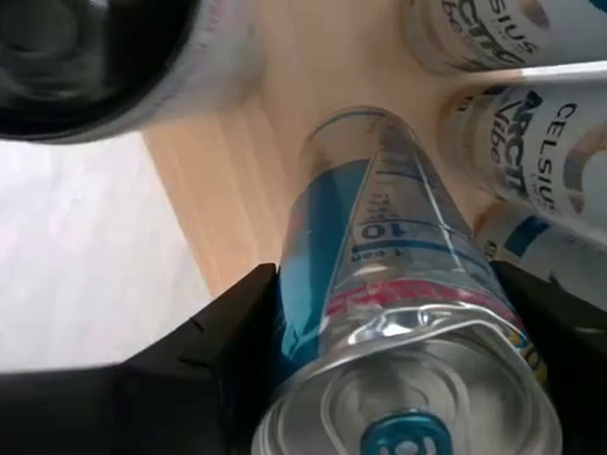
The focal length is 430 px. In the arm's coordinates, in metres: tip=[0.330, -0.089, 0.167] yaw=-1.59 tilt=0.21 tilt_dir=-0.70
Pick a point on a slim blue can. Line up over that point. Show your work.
Slim blue can: pixel (392, 260)
Spot straight below the gripper: (384, 290)
Error right in the picture ≈ -0.005 m
Error up in the picture ≈ 0.016 m
Picture right, in the arm's axes = (cos(yaw), sin(yaw)) = (cos(-1.59), sin(-1.59)) = (-0.019, -1.000)
Picture up, in the arm's axes = (-sin(yaw), cos(yaw)) = (1.000, -0.019)
Move = error right * picture right + error up * picture up = -0.005 * (-0.019, -1.000) + 0.016 * (1.000, -0.019) = (0.016, 0.005) m
Goal = tip + move = (0.330, -0.089) + (0.016, 0.005) = (0.346, -0.084) m
Length of the move = sqrt(0.016^2 + 0.005^2) = 0.017 m
Lined up before moving (within 0.02 m)? 0.017 < 0.02, so yes
